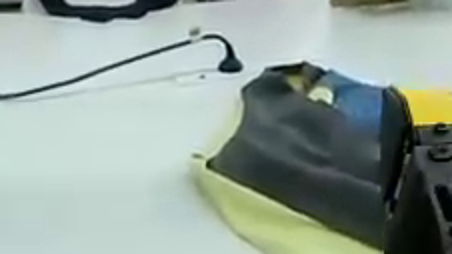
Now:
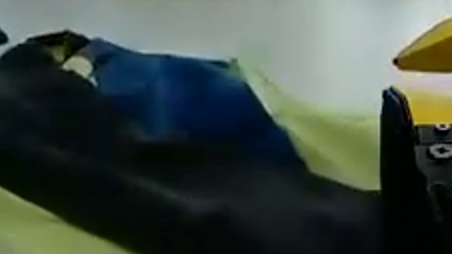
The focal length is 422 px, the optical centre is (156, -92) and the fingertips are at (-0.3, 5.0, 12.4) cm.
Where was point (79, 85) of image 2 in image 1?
[326, 112]
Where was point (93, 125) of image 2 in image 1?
[346, 147]
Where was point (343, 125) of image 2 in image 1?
out of view
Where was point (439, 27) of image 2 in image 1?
out of view
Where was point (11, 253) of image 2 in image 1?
[281, 251]
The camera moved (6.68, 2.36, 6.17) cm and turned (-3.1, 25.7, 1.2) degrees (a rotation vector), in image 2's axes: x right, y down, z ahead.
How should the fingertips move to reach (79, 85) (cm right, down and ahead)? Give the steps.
Match in image 1: (326, 112)
Lens distortion: too large to triangulate
Depth ≈ 33.0 cm
Right of the camera ≈ -6.6 cm
Down from the camera ≈ 14.9 cm
From the fingertips = (right, down, depth) - fingertips = (-6.6, 14.9, 33.0) - (-0.3, 5.0, 12.4) = (-6.3, 9.9, 20.6) cm
Between the fingers? no
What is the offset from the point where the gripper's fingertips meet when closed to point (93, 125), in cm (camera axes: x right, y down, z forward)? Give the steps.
Match in image 1: (346, 147)
Lens distortion: too large to triangulate
Depth ≈ 27.5 cm
Right of the camera ≈ -4.6 cm
Down from the camera ≈ 15.7 cm
From the fingertips = (right, down, depth) - fingertips = (-4.6, 15.7, 27.5) - (-0.3, 5.0, 12.4) = (-4.3, 10.7, 15.1) cm
Between the fingers? no
